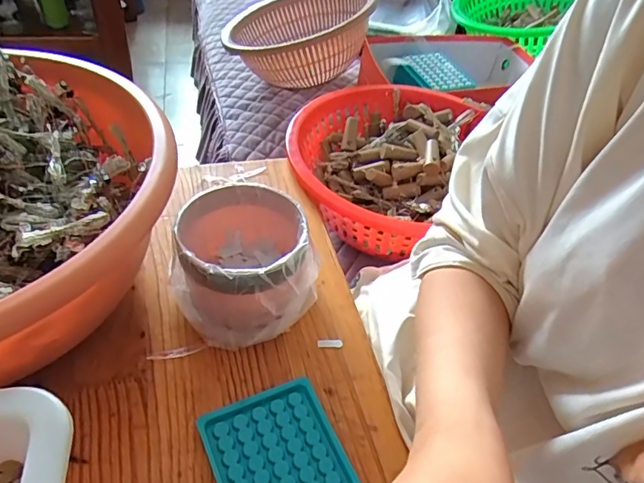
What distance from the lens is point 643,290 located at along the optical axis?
0.702 feet

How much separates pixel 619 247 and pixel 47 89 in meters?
0.47

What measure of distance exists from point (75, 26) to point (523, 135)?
5.687 feet

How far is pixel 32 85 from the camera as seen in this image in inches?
17.45

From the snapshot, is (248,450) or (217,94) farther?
(217,94)

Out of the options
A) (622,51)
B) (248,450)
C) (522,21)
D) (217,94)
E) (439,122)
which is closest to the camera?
(622,51)

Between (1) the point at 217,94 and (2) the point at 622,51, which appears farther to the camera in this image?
(1) the point at 217,94

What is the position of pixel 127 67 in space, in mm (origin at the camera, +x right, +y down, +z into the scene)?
(-916, -823, 2293)

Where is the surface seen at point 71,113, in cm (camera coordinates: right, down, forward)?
(-23.5, -12.0, 45.6)

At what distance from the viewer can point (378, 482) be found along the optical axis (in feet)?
1.18

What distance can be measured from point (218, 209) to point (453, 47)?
0.72 metres

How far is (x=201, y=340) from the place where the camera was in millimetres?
430

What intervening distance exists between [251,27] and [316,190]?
0.57m

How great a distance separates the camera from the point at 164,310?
1.491 feet

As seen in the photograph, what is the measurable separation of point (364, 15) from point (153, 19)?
1.63m

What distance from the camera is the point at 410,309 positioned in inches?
17.40

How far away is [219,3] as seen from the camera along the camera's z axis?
1408 mm

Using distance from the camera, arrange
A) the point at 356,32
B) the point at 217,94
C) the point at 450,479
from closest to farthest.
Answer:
the point at 450,479, the point at 356,32, the point at 217,94

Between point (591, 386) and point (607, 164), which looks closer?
point (607, 164)

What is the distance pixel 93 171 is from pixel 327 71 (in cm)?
56.9

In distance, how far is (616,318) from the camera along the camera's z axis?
22.8 cm

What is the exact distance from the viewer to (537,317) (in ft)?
0.94

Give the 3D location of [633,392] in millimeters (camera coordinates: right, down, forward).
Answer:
(145, 70, 225)
